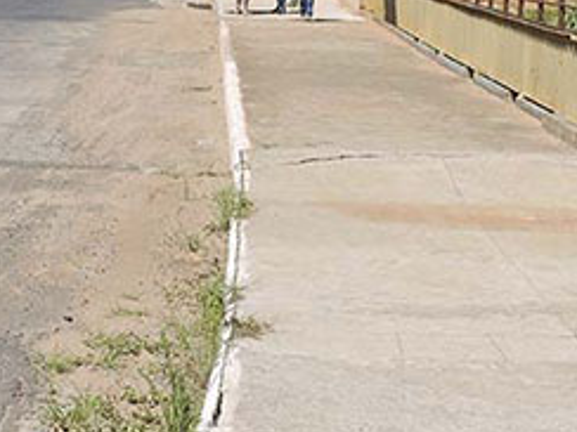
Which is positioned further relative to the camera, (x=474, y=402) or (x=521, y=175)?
(x=521, y=175)

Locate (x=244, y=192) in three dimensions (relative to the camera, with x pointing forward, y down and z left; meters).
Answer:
(11.42, -0.16, 0.30)

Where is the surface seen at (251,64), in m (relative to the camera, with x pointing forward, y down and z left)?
(21.36, -1.95, 0.47)

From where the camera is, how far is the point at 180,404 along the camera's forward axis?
627 centimetres

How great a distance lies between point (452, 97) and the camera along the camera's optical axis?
18293 mm

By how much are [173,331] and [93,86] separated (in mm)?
11287

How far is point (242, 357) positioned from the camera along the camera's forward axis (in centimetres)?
713

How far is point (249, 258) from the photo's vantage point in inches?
365

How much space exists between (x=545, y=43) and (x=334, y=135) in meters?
3.20

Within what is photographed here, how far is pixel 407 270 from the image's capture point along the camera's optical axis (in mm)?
9179

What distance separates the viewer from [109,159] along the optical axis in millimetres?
13764

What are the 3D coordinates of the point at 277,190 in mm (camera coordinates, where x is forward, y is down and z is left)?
(11606, -182, 74)

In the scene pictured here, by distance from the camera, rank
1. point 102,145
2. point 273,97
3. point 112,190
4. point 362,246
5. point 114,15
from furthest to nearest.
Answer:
1. point 114,15
2. point 273,97
3. point 102,145
4. point 112,190
5. point 362,246

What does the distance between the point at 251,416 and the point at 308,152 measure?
734 cm

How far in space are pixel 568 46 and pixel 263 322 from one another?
8.54 meters

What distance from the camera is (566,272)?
9.18 m

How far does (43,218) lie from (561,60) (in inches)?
263

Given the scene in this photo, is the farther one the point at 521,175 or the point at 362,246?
the point at 521,175

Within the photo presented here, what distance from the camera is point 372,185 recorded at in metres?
12.0

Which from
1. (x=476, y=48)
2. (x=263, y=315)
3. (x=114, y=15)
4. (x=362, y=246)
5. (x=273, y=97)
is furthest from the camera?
(x=114, y=15)

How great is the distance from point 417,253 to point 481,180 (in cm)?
287

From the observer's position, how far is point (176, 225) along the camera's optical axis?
36.2 feet
